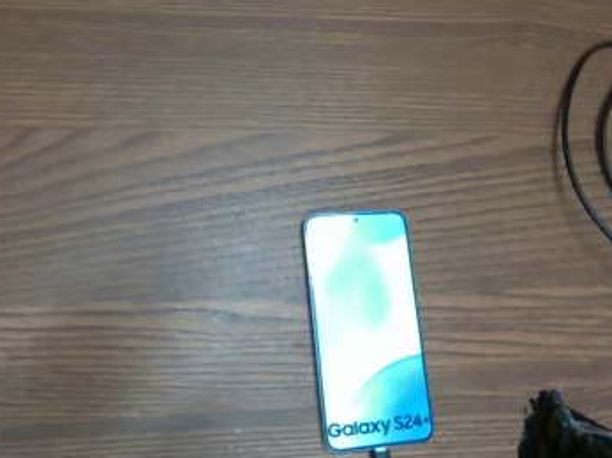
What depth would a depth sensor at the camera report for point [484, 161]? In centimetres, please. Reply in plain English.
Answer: The distance between the camera and point [484, 161] comes out to 45.2 cm.
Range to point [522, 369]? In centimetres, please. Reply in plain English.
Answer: The scene depth at point [522, 369] is 42.5 cm.
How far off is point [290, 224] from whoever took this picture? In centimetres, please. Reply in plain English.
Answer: Point [290, 224] is at a depth of 40.4 cm.
